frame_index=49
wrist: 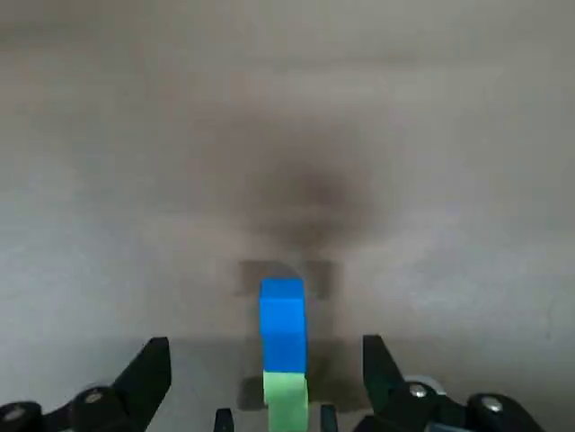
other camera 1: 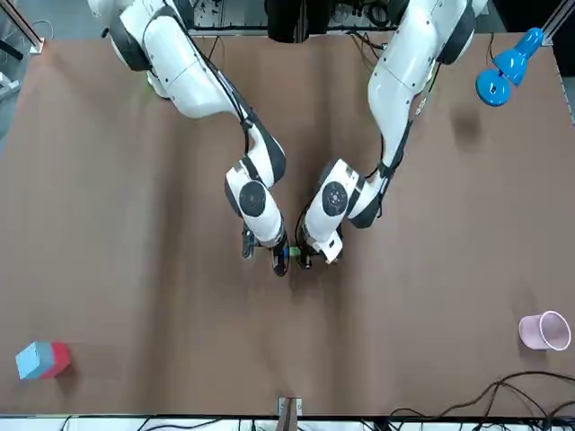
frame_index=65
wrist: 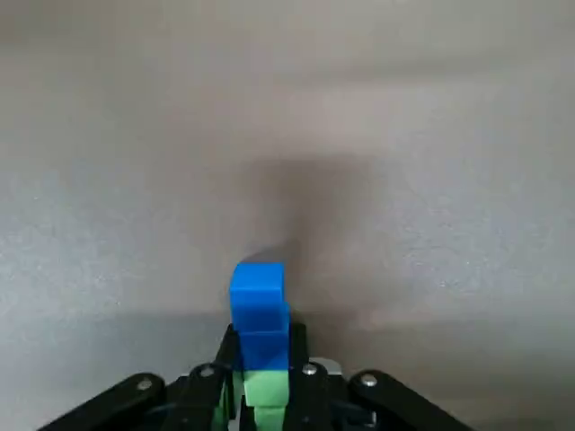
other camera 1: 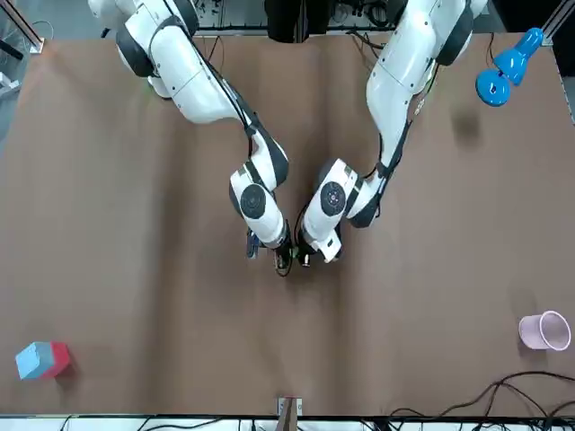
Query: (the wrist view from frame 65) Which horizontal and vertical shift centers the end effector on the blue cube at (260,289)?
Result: left: 0.1 cm, up: 3.4 cm
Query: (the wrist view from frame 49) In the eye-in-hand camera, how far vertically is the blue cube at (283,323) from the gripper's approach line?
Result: up: 1.6 cm
